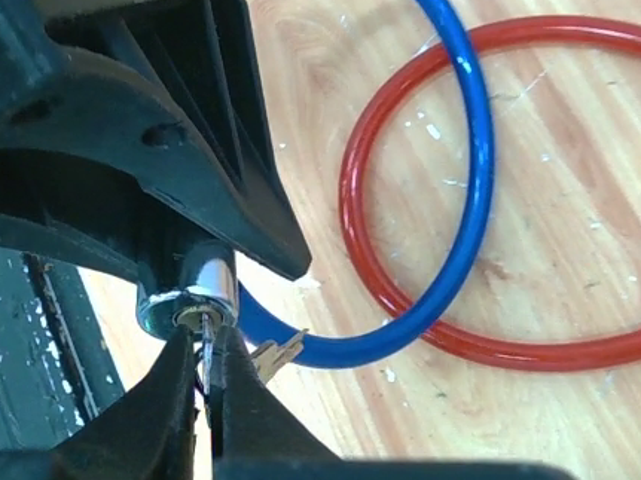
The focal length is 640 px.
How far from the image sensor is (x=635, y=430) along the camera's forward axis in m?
0.30

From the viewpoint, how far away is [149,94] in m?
0.10

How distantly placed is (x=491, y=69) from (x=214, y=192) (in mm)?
239

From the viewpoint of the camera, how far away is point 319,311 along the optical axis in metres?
0.34

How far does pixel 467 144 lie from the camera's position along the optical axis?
13.15 inches

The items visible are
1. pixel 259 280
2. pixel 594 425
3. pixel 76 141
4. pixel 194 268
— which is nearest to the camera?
pixel 76 141

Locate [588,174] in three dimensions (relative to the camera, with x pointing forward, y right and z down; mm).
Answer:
(323, 126, -31)

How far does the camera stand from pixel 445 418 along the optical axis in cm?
31.8

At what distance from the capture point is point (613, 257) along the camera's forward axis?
316 mm

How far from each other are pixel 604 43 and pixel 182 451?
0.32 m

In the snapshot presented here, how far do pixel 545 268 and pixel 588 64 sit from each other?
101 millimetres

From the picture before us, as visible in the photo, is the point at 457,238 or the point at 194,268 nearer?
the point at 194,268

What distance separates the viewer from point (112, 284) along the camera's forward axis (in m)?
0.36

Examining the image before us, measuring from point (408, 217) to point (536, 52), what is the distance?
0.335 ft

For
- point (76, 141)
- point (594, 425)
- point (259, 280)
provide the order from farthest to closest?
point (259, 280) > point (594, 425) > point (76, 141)

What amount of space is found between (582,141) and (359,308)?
133 millimetres

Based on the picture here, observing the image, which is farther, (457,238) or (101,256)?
(457,238)

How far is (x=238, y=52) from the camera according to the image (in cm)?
16.7

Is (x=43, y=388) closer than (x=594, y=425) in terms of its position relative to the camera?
No

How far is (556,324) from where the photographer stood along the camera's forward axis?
31.6 cm

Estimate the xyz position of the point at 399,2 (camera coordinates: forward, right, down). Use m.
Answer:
(0.349, 0.040, -0.126)

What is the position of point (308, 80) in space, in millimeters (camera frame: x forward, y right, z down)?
(352, -8, -86)

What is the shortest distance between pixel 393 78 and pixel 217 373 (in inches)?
10.14
